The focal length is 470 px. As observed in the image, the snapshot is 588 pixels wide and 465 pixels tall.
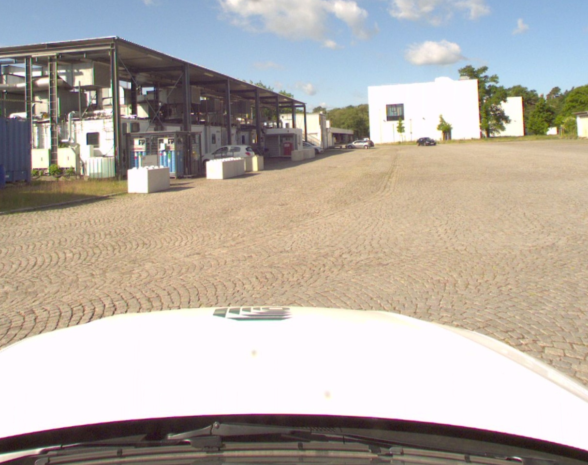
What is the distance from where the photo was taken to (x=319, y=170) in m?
26.9

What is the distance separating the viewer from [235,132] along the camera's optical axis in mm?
43343

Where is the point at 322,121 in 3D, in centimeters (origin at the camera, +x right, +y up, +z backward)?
(440, 1781, -7521)

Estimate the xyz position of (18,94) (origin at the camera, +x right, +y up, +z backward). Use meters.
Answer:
(-15.58, 7.45, -23.97)

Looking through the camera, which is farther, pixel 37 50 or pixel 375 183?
pixel 37 50

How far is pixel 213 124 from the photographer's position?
40.0 meters

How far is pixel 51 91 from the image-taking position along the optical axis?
2203 centimetres

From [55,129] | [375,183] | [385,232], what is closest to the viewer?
[385,232]

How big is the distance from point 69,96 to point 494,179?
20986 millimetres

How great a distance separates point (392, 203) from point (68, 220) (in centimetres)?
751

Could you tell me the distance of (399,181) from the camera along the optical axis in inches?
728

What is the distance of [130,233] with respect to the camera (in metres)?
8.77

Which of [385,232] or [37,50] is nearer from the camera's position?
[385,232]

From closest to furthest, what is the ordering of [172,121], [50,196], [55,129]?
[50,196] < [55,129] < [172,121]

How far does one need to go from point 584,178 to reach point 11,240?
15932mm

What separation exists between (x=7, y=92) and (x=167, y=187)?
13825 mm

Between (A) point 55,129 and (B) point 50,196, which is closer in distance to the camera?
(B) point 50,196

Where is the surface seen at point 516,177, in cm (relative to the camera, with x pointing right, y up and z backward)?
(754, 198, -1702)

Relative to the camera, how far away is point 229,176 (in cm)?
2170

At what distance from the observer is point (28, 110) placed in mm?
22455

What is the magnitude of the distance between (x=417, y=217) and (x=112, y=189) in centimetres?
1092

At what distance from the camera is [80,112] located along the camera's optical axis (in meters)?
22.9

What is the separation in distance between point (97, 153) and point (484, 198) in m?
18.3
